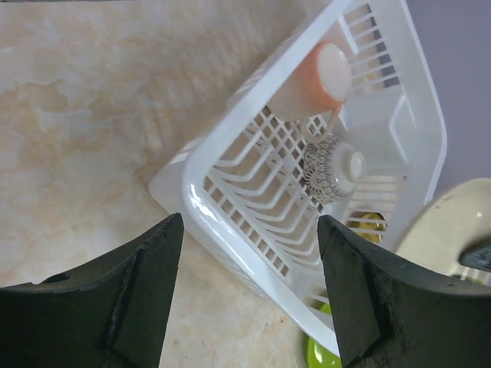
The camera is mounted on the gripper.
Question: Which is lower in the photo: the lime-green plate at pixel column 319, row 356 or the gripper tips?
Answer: the lime-green plate at pixel column 319, row 356

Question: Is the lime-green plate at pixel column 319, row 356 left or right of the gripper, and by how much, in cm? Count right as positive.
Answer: 10.8

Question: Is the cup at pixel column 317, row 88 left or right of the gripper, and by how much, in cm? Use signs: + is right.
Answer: 7.7

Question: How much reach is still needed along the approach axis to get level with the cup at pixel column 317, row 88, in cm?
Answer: 23.2

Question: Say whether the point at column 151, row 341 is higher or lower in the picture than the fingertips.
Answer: lower

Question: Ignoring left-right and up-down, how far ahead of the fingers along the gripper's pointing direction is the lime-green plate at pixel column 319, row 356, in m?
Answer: 0.012

